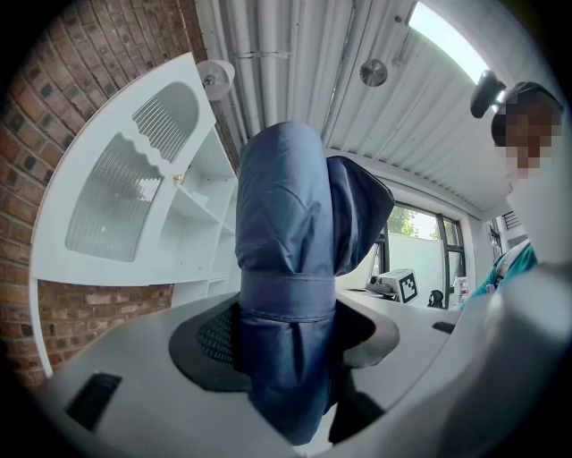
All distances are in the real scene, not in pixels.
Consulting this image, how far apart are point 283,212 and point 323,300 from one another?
0.197ft

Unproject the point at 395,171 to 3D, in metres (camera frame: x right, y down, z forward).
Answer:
(1.621, -0.857, 1.592)

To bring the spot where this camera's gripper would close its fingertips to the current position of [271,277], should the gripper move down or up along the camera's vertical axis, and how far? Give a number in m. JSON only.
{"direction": "up", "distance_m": 0.024}

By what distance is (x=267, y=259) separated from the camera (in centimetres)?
7.8

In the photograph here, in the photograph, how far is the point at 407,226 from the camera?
1890mm

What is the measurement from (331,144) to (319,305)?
6.533 ft

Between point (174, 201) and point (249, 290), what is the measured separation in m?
0.639

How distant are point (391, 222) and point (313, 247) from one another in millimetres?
2477

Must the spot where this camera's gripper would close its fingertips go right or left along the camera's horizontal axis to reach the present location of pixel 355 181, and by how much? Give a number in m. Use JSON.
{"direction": "right", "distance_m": 0.048}

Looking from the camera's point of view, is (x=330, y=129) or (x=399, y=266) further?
(x=399, y=266)

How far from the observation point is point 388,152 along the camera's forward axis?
4.758 ft

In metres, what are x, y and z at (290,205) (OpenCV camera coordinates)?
(0.002, -0.014, 0.081)

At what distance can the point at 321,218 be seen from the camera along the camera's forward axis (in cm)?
8.5

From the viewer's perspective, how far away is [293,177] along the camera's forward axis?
0.274ft

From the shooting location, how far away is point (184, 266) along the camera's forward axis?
2.115 ft

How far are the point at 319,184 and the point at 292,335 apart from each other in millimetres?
100

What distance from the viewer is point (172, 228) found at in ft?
1.995

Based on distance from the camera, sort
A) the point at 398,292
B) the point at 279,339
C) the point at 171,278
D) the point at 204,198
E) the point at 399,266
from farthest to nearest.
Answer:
the point at 399,266
the point at 204,198
the point at 171,278
the point at 398,292
the point at 279,339

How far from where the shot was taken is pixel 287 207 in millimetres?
81

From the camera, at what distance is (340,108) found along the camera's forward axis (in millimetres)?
1073

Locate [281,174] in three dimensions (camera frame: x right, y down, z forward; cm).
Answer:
(-0.3, -3.5, 8.4)

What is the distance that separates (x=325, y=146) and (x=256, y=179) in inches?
75.75

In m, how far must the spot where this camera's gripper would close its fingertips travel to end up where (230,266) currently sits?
0.958

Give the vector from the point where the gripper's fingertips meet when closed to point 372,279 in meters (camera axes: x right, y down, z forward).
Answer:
(0.198, 0.068, 0.171)

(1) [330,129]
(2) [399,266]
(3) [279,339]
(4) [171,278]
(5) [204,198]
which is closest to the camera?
(3) [279,339]

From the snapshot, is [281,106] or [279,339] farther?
[281,106]

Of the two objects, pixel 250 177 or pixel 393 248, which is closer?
pixel 250 177
